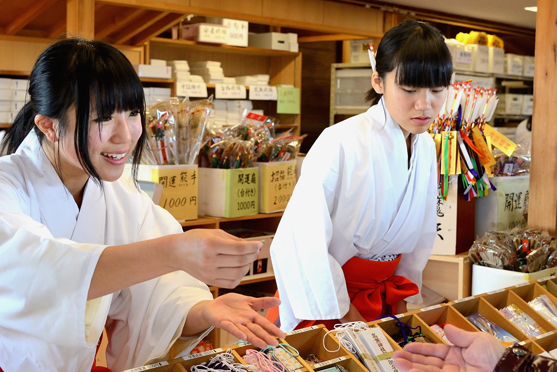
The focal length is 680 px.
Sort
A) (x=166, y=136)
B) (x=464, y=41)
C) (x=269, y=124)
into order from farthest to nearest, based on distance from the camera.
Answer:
(x=464, y=41) > (x=269, y=124) > (x=166, y=136)

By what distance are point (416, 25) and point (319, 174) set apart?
22.7 inches

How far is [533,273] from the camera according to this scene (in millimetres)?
2582

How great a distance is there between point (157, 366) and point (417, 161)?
1.39 m

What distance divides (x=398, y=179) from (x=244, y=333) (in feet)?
3.83

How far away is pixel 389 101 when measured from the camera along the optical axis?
2.34 meters

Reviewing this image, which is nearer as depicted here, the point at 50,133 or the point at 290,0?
the point at 50,133

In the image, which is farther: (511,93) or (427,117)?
(511,93)

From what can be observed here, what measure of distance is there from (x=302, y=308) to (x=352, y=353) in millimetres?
659

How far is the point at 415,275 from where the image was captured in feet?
8.41

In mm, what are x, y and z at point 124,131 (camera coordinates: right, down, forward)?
(-339, -121, 1487)

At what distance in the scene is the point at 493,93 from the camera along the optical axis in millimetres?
3145

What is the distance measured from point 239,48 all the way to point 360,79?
103 cm

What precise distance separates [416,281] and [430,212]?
10.4 inches

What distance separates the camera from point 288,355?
1543 millimetres

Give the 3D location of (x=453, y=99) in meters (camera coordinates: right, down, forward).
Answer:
(0.74, -0.36, 2.93)

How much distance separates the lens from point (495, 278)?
106 inches

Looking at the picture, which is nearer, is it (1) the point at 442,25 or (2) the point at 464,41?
(2) the point at 464,41

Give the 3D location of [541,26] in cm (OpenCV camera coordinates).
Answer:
(111, -68, 296)

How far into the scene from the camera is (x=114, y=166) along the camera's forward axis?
150cm

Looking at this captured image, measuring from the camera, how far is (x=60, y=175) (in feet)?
5.24

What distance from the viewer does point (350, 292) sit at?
2364 mm

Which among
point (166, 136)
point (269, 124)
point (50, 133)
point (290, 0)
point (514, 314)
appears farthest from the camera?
point (290, 0)
